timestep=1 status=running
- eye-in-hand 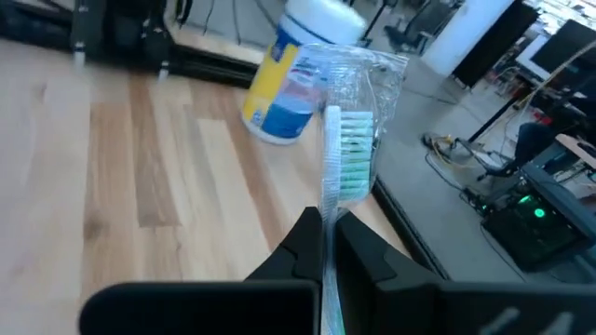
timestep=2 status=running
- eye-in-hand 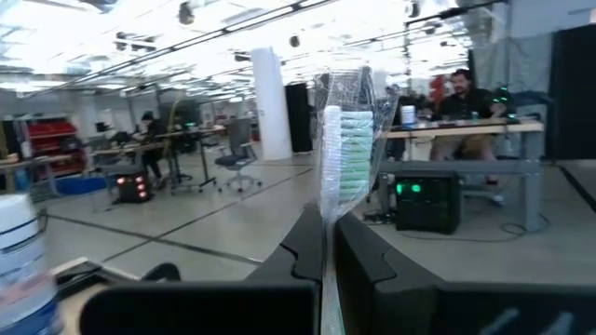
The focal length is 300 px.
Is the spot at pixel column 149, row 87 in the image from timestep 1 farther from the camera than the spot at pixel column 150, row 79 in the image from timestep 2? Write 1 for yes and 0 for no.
0
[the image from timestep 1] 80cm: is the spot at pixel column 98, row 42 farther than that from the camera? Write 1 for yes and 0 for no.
0
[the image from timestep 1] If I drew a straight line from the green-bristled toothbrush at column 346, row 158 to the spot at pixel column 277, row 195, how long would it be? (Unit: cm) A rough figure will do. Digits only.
32
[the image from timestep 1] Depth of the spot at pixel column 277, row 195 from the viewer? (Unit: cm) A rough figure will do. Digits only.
41
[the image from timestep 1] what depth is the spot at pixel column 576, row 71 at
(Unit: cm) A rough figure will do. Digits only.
260
